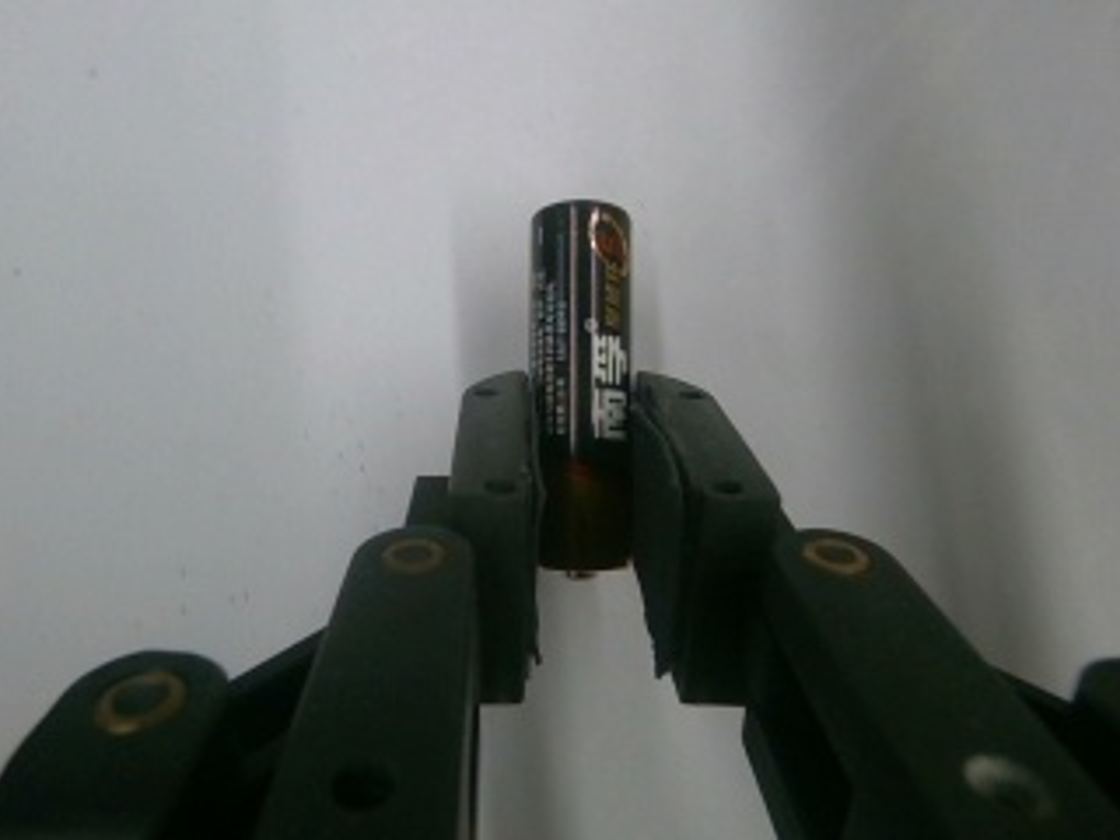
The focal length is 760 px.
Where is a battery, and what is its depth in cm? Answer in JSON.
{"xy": [579, 229], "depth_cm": 9.8}
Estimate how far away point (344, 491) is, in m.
0.125
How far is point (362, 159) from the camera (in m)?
0.131
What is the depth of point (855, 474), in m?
0.126
